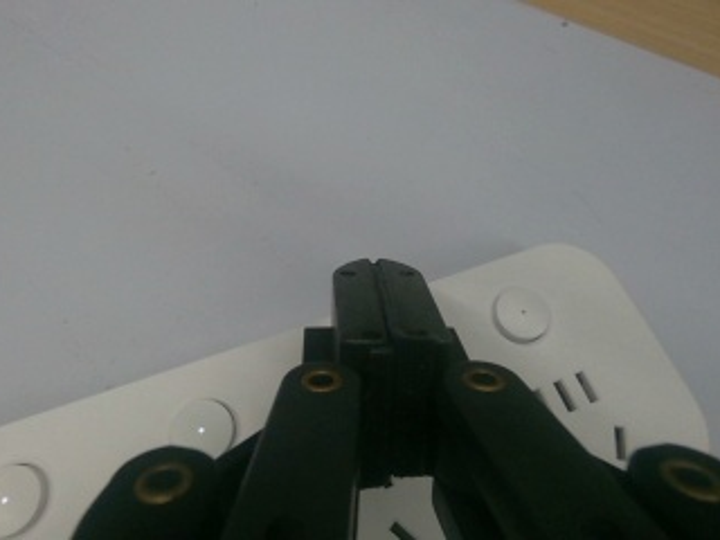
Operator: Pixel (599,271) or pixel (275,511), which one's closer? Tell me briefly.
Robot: Pixel (275,511), it seems.
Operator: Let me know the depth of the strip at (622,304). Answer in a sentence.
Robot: It's about 134 mm away.
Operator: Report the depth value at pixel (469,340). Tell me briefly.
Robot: 125 mm, roughly.
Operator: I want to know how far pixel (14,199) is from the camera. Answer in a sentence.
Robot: That's 161 mm.
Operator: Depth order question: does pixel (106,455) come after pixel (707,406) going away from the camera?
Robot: no
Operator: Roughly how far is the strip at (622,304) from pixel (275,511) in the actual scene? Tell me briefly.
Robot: Somewhere around 116 mm.
